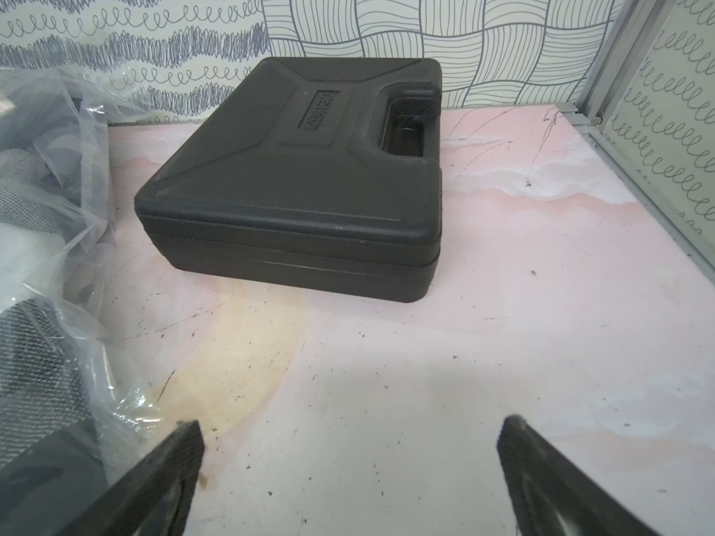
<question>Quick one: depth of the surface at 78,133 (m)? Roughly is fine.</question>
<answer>0.27</answer>
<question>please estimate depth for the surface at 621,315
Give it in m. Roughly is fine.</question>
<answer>0.20</answer>
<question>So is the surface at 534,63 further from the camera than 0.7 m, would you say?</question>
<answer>no</answer>
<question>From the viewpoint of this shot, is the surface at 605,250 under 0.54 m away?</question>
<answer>yes</answer>
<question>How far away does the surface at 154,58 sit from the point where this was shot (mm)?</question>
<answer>347</answer>
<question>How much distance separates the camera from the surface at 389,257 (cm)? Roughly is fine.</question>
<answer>17</answer>
